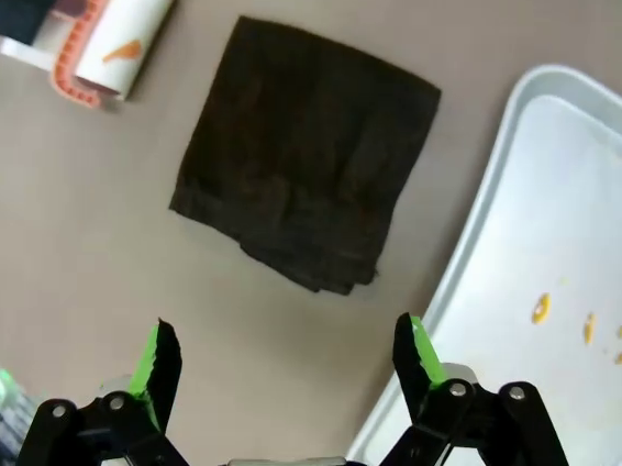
The breadth of the brown cloth is about 155 mm.
In camera coordinates, the tray has a depth of 239 mm.
From where the picture was taken, the brown cloth is about 271 mm away.
The tray seen at (542,232) lies at a distance from the brown cloth seen at (310,135) of about 181 mm.
